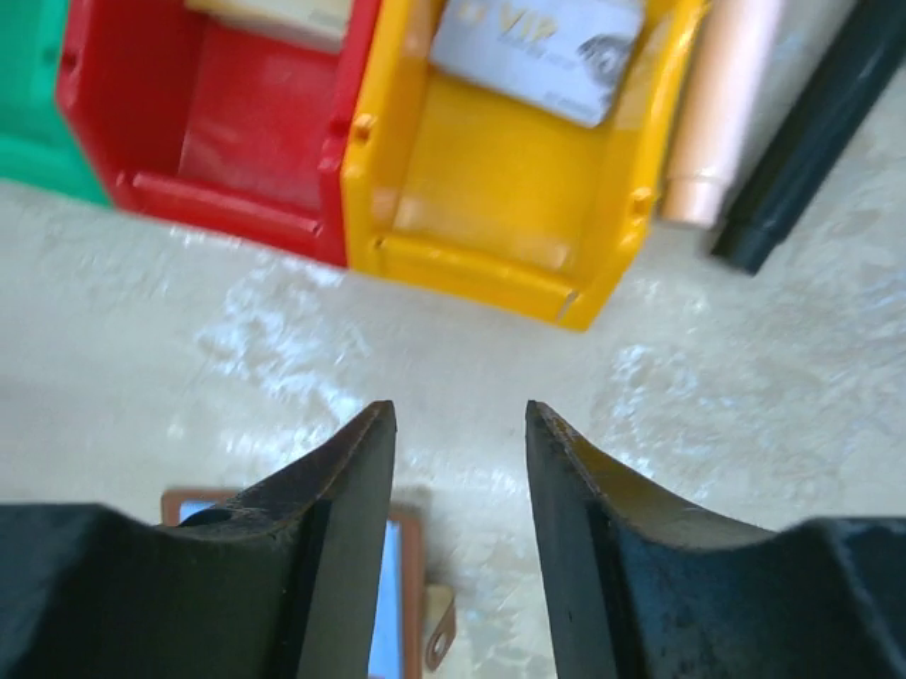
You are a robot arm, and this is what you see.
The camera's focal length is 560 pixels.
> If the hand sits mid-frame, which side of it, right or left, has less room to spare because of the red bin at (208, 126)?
left
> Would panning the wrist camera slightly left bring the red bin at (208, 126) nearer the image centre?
yes
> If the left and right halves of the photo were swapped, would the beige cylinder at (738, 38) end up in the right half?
no
